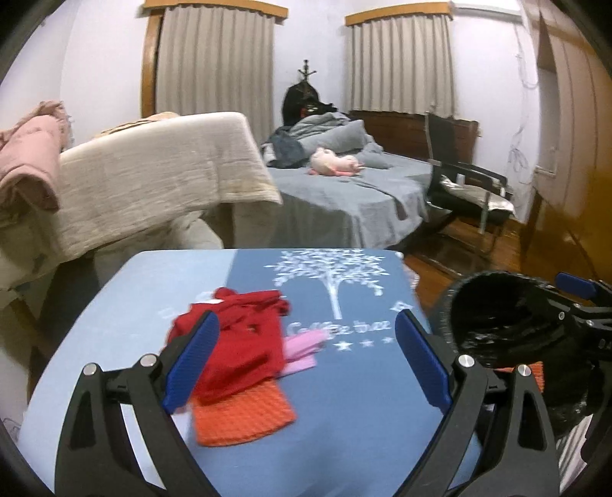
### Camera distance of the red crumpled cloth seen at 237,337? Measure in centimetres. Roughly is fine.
22 centimetres

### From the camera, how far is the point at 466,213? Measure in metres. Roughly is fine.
1.09 metres

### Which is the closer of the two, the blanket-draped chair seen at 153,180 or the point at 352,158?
The blanket-draped chair seen at 153,180

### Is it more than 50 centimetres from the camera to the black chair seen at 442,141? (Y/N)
Y

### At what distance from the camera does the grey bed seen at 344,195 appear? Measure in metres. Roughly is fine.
0.95 metres

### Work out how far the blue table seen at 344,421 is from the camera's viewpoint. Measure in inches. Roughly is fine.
7 inches

